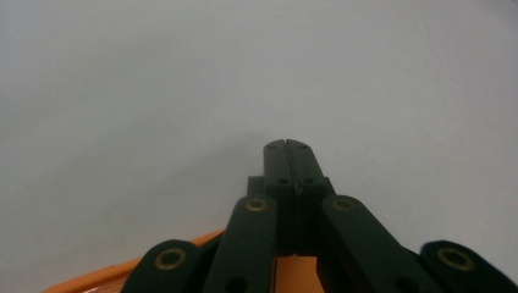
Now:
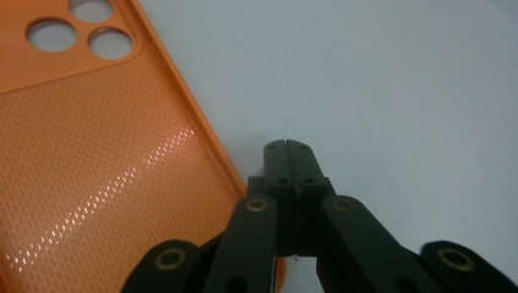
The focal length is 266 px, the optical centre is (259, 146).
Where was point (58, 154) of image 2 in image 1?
out of view
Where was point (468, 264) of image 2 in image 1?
on the gripper
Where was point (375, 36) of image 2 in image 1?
[485, 217]
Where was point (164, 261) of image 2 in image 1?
on the gripper
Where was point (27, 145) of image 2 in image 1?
out of view
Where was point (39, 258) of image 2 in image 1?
out of view
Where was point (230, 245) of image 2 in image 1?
on the gripper
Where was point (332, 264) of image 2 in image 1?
on the gripper
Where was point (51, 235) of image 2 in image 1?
out of view
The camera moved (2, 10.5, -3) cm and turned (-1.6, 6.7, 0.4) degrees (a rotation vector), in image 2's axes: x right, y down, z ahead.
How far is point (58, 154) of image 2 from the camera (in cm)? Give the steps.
Same point in image 1: out of view, so can't triangulate
Depth by eye ≈ 8.2 cm
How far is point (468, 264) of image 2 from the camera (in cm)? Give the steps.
Same point in image 1: it moves with the camera, so can't triangulate
Depth by eye ≈ 5.3 cm
